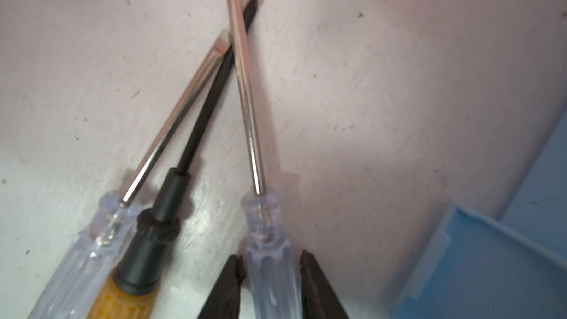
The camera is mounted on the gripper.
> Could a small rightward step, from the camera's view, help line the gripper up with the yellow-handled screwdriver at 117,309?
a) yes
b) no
b
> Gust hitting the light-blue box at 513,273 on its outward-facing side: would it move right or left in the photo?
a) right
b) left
b
